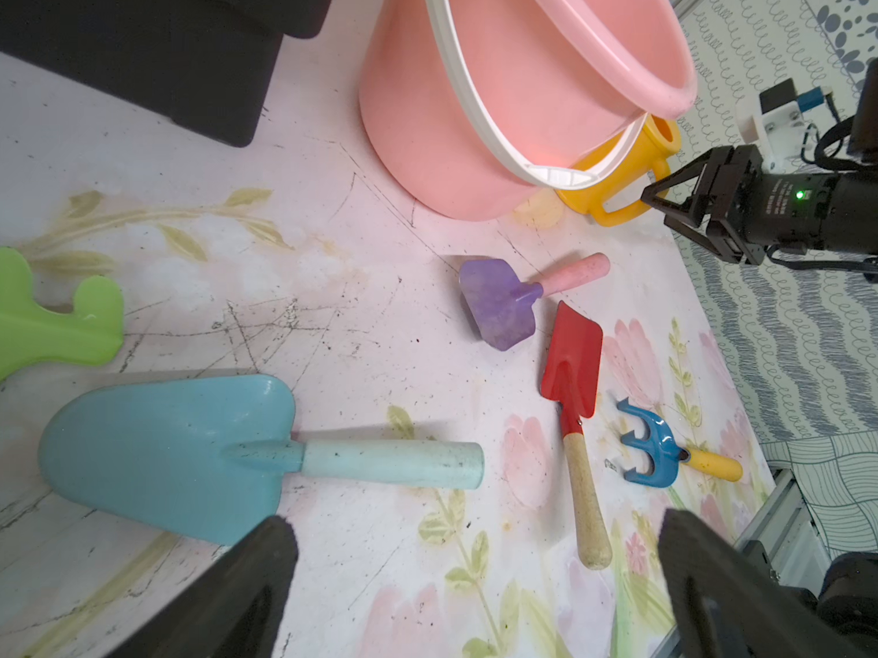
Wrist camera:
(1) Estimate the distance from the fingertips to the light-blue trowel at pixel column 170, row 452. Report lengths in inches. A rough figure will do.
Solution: 6 inches
